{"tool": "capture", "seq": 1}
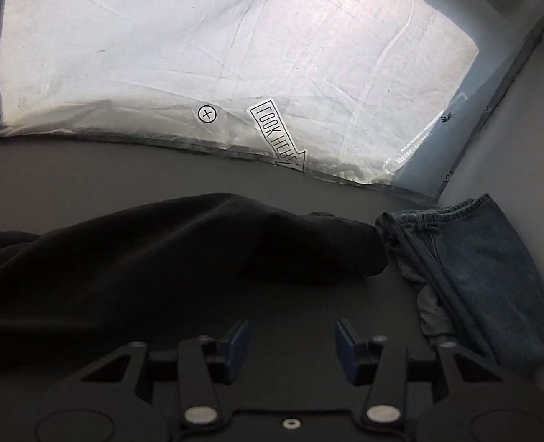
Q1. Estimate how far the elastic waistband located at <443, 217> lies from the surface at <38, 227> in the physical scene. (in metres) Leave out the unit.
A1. 0.558

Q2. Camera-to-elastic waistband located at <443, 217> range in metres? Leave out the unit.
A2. 0.453

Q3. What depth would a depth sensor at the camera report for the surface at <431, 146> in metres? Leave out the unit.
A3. 0.560

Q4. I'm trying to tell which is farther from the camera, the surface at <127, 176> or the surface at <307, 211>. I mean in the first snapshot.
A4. surface at <307, 211>

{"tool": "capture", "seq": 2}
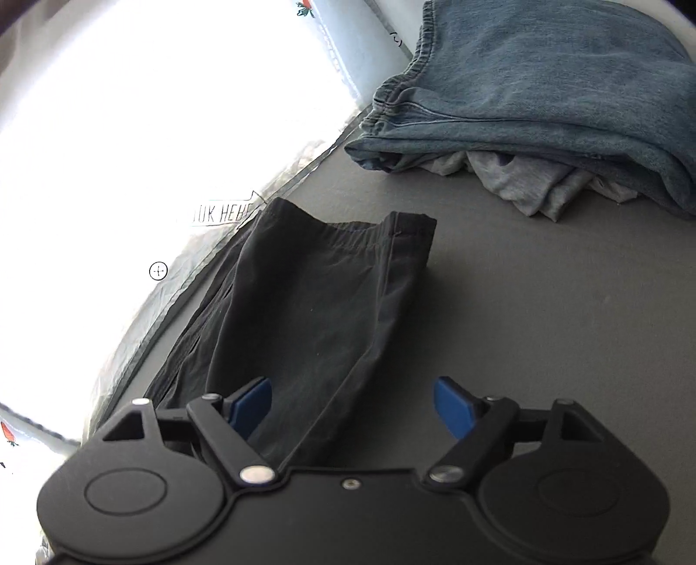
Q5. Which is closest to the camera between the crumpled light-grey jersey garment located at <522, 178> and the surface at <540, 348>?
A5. surface at <540, 348>

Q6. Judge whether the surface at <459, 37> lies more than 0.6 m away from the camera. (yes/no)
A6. no

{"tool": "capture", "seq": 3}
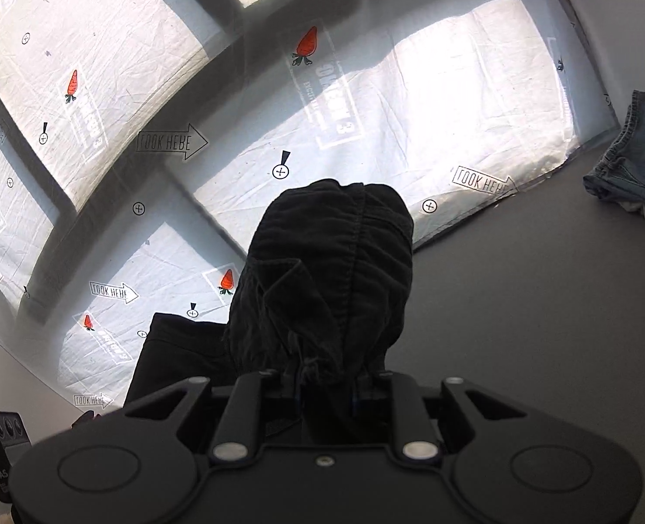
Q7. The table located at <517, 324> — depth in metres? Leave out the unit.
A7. 0.372

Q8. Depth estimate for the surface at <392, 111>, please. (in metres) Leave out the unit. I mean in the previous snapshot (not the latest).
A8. 0.256

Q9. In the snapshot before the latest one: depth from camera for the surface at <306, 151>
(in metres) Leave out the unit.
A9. 0.419

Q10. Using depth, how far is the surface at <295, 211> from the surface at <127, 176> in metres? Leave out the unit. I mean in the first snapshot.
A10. 0.239

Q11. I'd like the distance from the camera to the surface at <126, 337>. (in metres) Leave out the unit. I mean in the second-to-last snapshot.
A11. 0.390

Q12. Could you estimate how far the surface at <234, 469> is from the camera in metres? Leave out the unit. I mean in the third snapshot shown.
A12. 0.050

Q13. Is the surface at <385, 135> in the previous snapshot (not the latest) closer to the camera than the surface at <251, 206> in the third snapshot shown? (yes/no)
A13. yes

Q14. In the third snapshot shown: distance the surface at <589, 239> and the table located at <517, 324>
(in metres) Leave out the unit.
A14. 0.189

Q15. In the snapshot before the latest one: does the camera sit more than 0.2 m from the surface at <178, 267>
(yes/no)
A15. yes

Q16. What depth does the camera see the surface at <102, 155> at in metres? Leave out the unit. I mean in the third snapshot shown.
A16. 0.530

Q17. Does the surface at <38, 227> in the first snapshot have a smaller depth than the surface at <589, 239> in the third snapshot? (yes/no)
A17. yes

